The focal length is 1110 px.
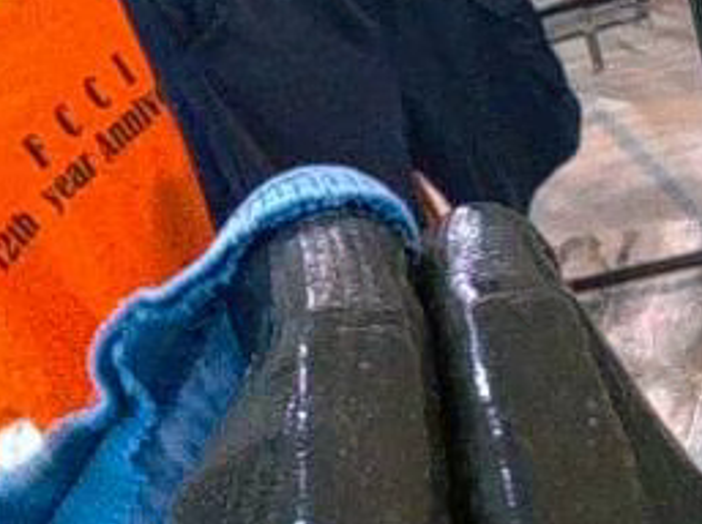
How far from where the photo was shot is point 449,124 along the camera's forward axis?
775 millimetres

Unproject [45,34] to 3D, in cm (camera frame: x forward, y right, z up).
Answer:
(73.0, -20.6, 15.3)

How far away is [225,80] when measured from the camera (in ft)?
1.84

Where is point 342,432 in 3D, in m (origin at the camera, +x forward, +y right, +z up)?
(0.064, 0.000, -0.010)

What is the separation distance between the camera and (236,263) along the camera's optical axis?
0.311ft

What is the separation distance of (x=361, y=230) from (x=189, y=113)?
18.76 inches

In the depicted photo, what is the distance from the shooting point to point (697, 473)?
6.9 centimetres

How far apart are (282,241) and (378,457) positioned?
0.03 meters

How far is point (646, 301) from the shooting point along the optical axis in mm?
1235

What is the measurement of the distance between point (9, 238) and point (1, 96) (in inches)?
3.77

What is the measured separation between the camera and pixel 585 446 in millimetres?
65

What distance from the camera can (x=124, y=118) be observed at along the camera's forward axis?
0.78 meters

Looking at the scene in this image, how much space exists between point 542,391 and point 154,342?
0.05 m

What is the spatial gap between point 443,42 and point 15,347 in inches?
14.14

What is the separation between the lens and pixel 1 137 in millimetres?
722

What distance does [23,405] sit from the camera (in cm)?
74.8

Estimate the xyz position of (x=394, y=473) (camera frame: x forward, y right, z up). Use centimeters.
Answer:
(6.2, 0.2, -1.2)
